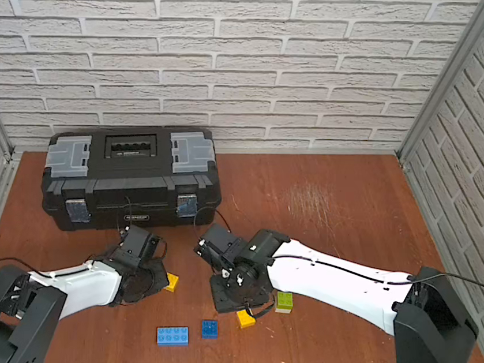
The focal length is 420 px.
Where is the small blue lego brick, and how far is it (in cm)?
(210, 329), 87.7 cm
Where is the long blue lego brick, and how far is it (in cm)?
(167, 336), 87.2 cm
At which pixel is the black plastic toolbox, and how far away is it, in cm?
(93, 178), 92.4 cm
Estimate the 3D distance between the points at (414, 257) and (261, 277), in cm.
60.9
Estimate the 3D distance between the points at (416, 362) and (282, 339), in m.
0.434
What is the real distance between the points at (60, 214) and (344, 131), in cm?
82.6
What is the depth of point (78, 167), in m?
0.952
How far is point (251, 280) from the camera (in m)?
0.613
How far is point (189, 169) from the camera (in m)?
0.954
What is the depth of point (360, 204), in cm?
111.6
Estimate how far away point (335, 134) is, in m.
1.227
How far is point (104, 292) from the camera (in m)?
0.651
